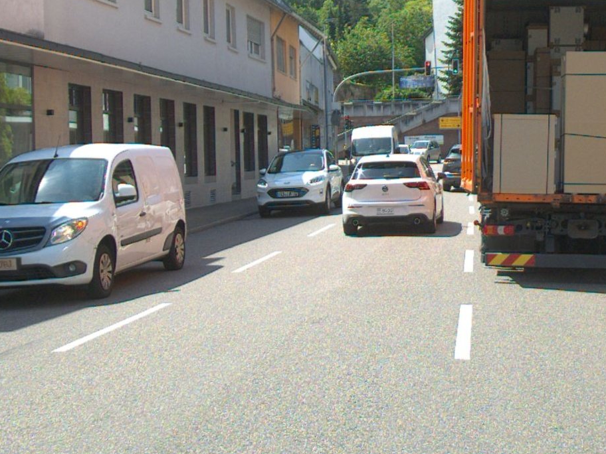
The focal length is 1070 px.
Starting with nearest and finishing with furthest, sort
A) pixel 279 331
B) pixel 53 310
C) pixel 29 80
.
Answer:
1. pixel 279 331
2. pixel 53 310
3. pixel 29 80

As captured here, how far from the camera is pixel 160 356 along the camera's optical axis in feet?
27.9

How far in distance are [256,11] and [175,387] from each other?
1259 inches

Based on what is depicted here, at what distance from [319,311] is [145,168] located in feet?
16.4

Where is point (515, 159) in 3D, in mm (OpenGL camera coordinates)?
(2528, 760, -12602)

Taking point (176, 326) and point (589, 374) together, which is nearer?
point (589, 374)

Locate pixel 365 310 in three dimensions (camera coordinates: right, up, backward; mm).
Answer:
(612, -778, -10571)

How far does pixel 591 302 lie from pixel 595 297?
59cm

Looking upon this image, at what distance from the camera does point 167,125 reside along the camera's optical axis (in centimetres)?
2903

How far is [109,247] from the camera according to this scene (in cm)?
1293

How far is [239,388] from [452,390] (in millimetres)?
1414

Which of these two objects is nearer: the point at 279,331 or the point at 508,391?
the point at 508,391

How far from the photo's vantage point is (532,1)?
59.2 ft

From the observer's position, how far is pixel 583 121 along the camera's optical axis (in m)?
12.5

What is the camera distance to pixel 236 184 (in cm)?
3553

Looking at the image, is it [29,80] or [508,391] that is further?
[29,80]

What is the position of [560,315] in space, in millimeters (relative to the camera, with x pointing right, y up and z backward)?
(2488, -818, -10319)

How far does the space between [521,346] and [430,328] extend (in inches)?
37.1

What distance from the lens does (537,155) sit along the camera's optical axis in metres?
12.6

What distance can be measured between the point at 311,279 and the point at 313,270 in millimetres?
1079

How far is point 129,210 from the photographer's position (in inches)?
537

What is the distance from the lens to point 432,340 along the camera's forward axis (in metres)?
8.96

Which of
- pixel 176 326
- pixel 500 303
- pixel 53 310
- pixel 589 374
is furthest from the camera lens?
pixel 53 310
